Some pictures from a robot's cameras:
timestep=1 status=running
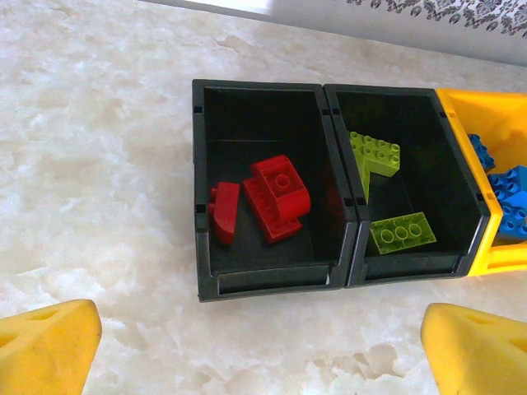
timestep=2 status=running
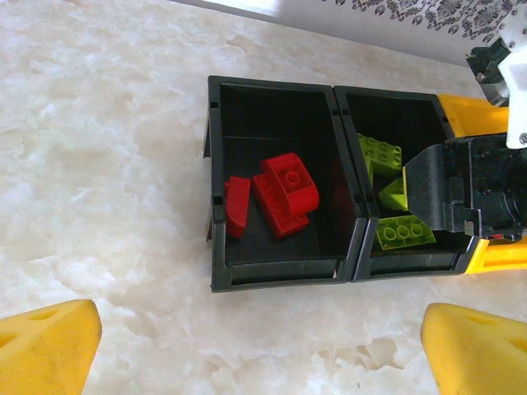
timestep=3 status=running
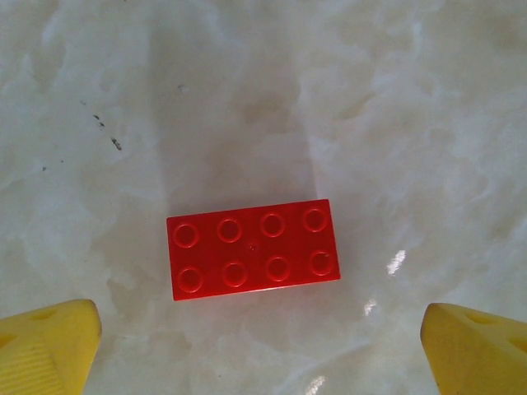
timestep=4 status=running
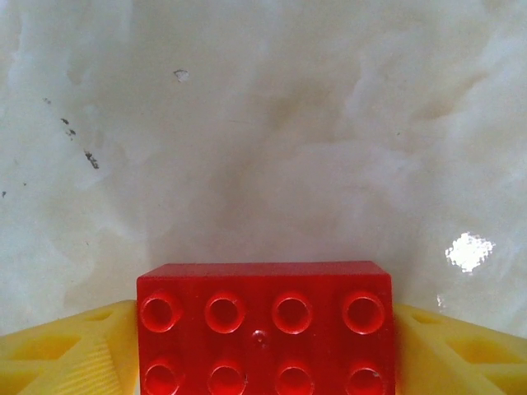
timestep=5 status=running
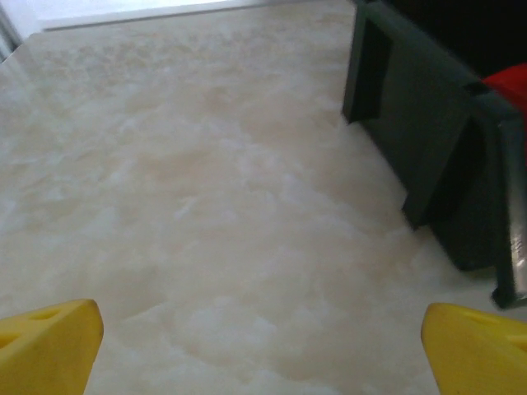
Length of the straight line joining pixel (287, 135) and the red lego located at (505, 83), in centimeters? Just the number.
12.4
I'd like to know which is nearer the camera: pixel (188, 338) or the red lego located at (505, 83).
pixel (188, 338)
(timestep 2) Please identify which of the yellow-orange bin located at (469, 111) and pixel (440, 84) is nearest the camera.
yellow-orange bin located at (469, 111)
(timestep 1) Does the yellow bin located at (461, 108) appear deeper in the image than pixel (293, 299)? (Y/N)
Y
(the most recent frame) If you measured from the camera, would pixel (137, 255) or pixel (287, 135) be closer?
pixel (137, 255)
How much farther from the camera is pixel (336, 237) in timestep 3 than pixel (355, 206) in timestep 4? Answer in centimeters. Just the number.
4.8
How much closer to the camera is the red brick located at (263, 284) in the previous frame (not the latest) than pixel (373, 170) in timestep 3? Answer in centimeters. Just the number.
7.0
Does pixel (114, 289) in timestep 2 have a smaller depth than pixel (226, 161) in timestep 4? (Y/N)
N
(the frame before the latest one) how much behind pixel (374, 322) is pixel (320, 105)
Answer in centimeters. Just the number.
2.3
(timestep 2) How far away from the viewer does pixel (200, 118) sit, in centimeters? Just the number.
36.1
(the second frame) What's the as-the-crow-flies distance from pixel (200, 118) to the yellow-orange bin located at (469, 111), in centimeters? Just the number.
29.6
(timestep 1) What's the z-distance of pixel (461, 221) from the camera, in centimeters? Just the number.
28.5
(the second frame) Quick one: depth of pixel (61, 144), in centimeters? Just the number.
31.3
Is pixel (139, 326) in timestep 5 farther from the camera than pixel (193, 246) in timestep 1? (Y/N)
N
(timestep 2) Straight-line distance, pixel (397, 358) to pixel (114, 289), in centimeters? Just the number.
25.4
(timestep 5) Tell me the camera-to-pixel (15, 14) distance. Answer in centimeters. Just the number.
40.1
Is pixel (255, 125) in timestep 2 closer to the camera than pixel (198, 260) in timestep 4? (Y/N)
N
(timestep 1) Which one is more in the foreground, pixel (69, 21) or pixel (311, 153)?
pixel (311, 153)
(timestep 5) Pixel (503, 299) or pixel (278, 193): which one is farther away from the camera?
pixel (278, 193)
